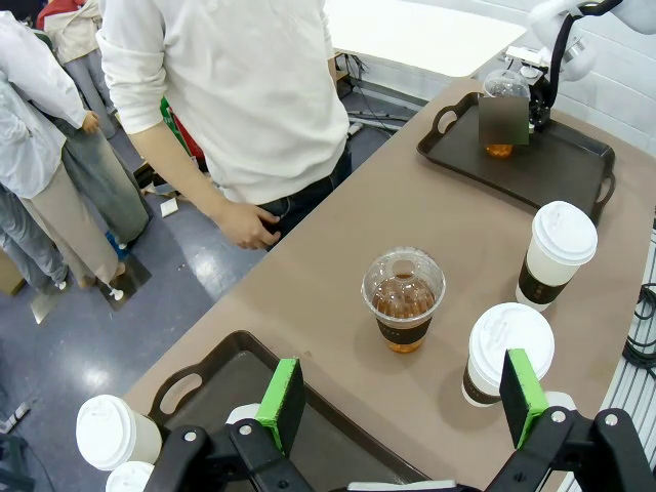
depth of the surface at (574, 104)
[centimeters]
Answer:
About 143.7 centimeters
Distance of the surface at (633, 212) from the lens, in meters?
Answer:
About 0.552 meters
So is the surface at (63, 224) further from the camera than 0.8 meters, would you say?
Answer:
Yes
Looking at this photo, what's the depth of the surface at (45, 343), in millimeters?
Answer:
About 1724 millimeters
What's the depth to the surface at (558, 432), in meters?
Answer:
About 0.076 meters
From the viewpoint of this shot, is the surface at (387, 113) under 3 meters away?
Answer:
Yes
